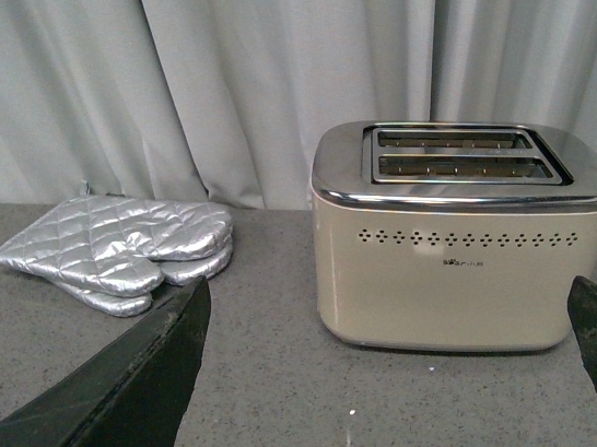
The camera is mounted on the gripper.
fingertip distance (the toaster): 240 mm
